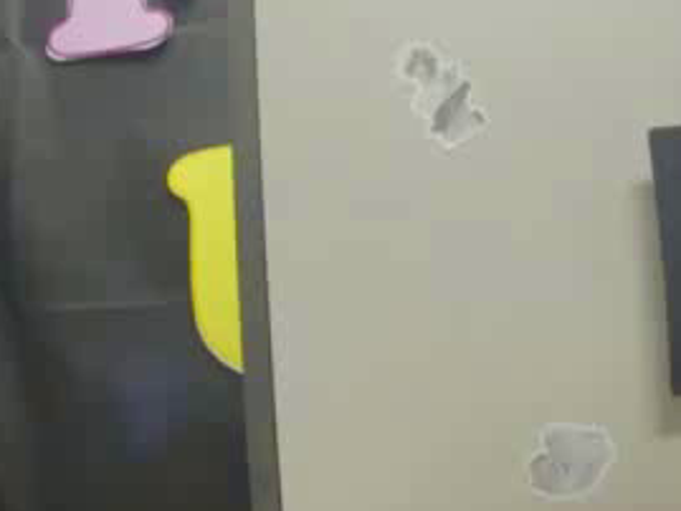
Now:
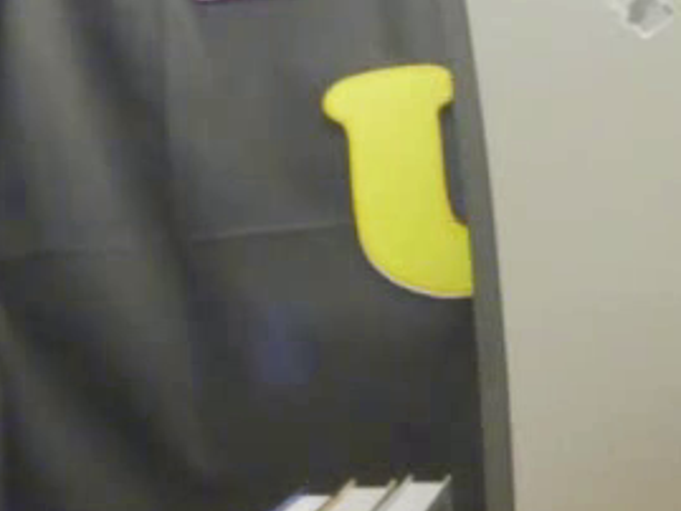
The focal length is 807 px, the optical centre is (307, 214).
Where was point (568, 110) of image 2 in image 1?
[355, 221]
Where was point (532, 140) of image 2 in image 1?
[312, 251]
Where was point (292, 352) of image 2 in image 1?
[123, 428]
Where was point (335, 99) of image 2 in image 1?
[179, 173]
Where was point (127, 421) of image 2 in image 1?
out of view
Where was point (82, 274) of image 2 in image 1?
out of view
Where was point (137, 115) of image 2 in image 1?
out of view
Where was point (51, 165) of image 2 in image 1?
out of view
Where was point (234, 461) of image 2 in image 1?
out of view
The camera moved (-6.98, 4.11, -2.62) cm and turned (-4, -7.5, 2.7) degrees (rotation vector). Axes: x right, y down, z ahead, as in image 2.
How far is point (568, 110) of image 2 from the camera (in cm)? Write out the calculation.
In image 1: (355, 221)
Lens distortion: too large to triangulate
Depth by eye ≈ 44.5 cm
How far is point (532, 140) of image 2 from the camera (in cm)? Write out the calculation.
In image 1: (312, 251)
Lens distortion: too large to triangulate
Depth by eye ≈ 45.3 cm
